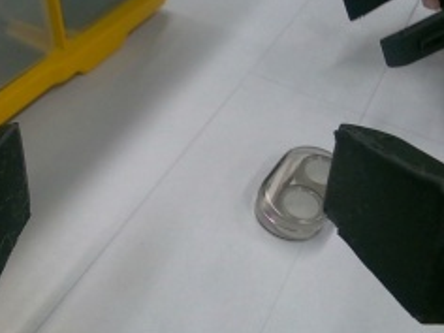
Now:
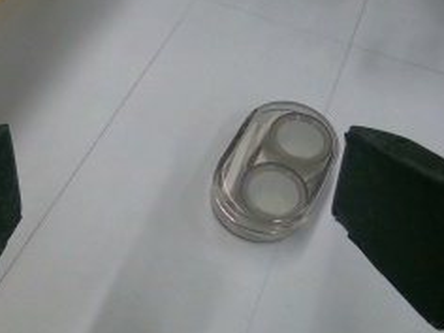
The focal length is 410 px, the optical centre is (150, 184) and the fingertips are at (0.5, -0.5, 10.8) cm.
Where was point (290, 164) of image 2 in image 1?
[313, 187]
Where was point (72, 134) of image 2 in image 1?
[153, 160]
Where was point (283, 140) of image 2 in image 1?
[309, 171]
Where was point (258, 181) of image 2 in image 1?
[291, 196]
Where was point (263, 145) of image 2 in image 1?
[295, 174]
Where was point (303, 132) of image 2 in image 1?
[323, 168]
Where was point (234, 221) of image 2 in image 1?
[272, 221]
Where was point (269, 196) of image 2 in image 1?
[298, 206]
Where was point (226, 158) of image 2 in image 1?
[268, 180]
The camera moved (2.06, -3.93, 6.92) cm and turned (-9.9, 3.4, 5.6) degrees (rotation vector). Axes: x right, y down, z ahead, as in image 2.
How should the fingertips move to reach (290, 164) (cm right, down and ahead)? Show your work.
Same point in image 1: (313, 187)
Lens distortion: small
Without the rotation = (313, 187) rotated by (9.9, -3.4, -5.6) degrees = (284, 102)
Parallax in y = 102 - 164 = -62 px
Pixels from centre = 102 - 184 = -82 px
Depth = (focal length * move down - pixels from centre * move ahead) / parallax = (410 * (-3.93) - (-82) * 6.92) / (-62) = (-1611.3 - (-567.44)) / (-62) = -1043.86 / (-62) = 16.8 cm
Right of the camera = (x - centre x) * depth / focal length = (290 - 150) * 16.8 / 410 = 5.7 cm
Down from the camera = (y - centre y) * depth / focal length = (164 - 184) * 16.8 / 410 = -0.8 cm
From the fingertips = (right, down, depth) - fingertips = (5.7, -0.8, 16.8) - (0.5, -0.5, 10.8) = (5.2, -0.3, 6.0) cm
Would closing now pinch that exact spot? no
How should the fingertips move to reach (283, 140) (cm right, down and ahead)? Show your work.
Same point in image 1: (309, 171)
Lens distortion: small
Without the rotation = (309, 171) rotated by (9.9, -3.4, -5.6) degrees = (279, 86)
Parallax in y = 86 - 140 = -54 px
Pixels from centre = 86 - 184 = -98 px
Depth = (focal length * move down - pixels from centre * move ahead) / parallax = (410 * (-3.93) - (-98) * 6.92) / (-54) = (-1611.3 - (-678.16)) / (-54) = -933.14 / (-54) = 17.3 cm
Right of the camera = (x - centre x) * depth / focal length = (283 - 150) * 17.3 / 410 = 5.6 cm
Down from the camera = (y - centre y) * depth / focal length = (140 - 184) * 17.3 / 410 = -1.9 cm
From the fingertips = (right, down, depth) - fingertips = (5.6, -1.9, 17.3) - (0.5, -0.5, 10.8) = (5.1, -1.4, 6.5) cm
Would closing now pinch that exact spot? no
